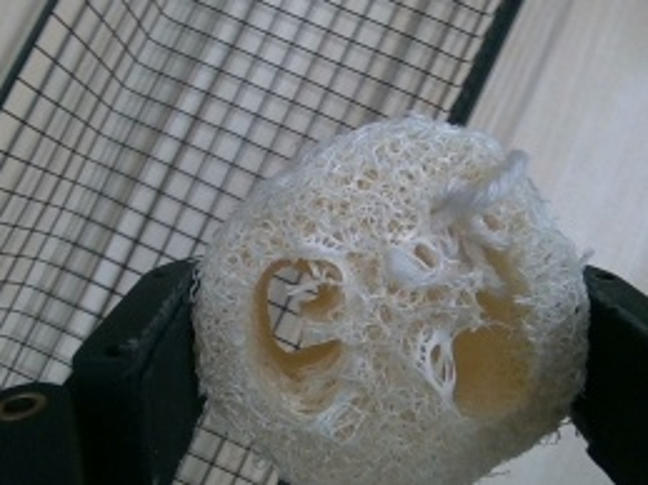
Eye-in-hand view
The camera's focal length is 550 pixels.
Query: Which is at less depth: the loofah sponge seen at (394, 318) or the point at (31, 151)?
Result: The loofah sponge seen at (394, 318)
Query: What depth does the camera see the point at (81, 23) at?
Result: 26.5 cm
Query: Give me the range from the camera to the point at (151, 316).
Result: 7.3 cm
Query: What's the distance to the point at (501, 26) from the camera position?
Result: 18.1 cm
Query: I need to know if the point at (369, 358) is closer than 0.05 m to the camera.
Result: No
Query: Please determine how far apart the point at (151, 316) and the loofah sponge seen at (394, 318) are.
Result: 3.3 cm
